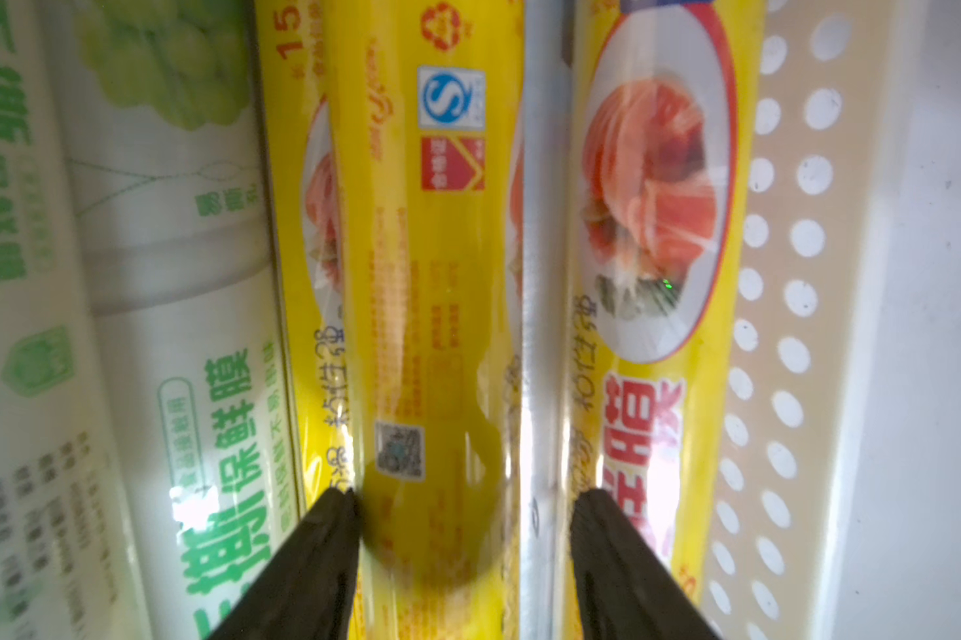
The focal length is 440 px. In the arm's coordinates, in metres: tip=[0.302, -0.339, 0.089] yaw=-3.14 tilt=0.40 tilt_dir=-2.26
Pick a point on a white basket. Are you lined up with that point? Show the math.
White basket: at (793, 292)
Where the gripper would land: (467, 510)
Gap right in the image ≈ 0.093 m
Gap up in the image ≈ 0.039 m
Image right, in the arm's axes = (cos(yaw), sin(yaw)) = (cos(-3.14), sin(-3.14)) = (-1.000, -0.002)
Image up, in the arm's axes = (-sin(yaw), cos(yaw)) = (0.002, -1.000)
Move = gap right × image right + gap up × image up = 0.093 × (-1.000, -0.002) + 0.039 × (0.002, -1.000) = (-0.093, -0.039) m
New position = tip + move = (0.302, -0.339) + (-0.093, -0.039) = (0.209, -0.378) m
Length of the move = √((-0.093)² + (-0.039)²) = 0.101 m
Lined up (within 0.02 m)? 0.101 ≥ 0.02, so no
